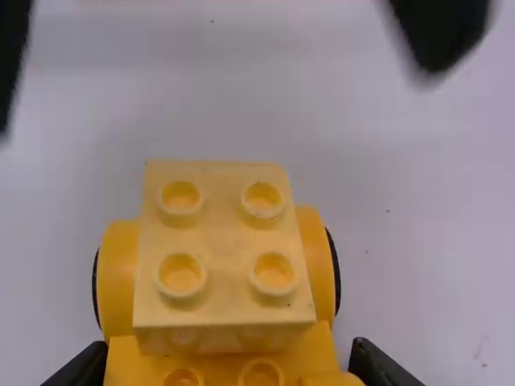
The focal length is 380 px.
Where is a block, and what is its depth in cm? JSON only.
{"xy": [222, 282], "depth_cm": 7.2}
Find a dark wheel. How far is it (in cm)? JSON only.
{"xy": [94, 279], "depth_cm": 9.6}
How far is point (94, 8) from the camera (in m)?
0.309
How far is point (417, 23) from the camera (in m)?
0.063
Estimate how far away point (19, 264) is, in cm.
13.3
